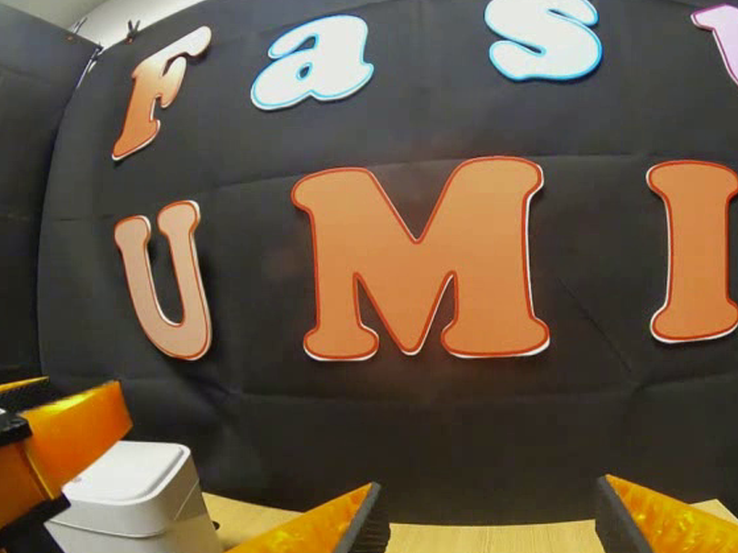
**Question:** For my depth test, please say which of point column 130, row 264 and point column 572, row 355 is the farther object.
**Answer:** point column 130, row 264

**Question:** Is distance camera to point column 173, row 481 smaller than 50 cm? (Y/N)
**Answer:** Y

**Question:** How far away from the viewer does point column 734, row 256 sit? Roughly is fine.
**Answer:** 44 cm

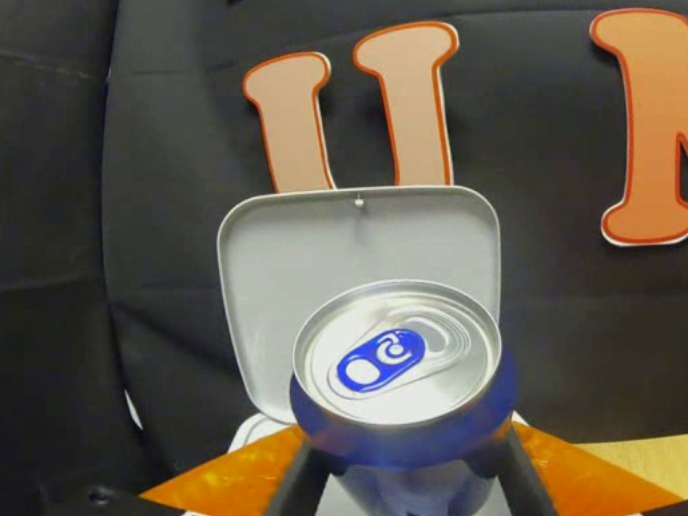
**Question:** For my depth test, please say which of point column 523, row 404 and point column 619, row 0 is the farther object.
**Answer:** point column 523, row 404

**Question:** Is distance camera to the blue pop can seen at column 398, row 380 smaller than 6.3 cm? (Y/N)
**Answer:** N

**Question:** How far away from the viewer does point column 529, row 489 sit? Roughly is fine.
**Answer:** 9 cm

